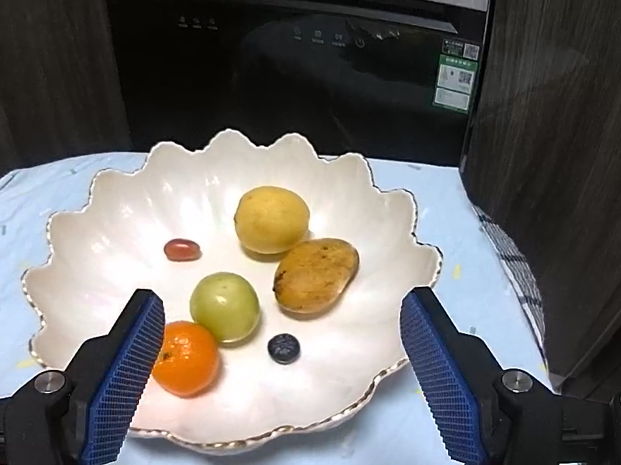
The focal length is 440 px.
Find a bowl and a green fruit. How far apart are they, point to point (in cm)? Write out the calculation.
Bowl: at (104, 249), depth ~ 33.2 cm
Green fruit: at (222, 303), depth ~ 27.0 cm
Offset in the image plane ~ 10.9 cm
Depth offset = 33.2 - 27.0 = 6.2 cm
Total distance = sqrt(offset in the image plane**2 + depth offset**2) = sqrt(10.9**2 + 6.2**2) = 12.5 cm
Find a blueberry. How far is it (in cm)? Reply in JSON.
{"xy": [281, 347], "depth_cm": 27.2}
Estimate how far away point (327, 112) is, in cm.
57.1
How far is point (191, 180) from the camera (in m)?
0.39
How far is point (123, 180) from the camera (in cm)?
35.8
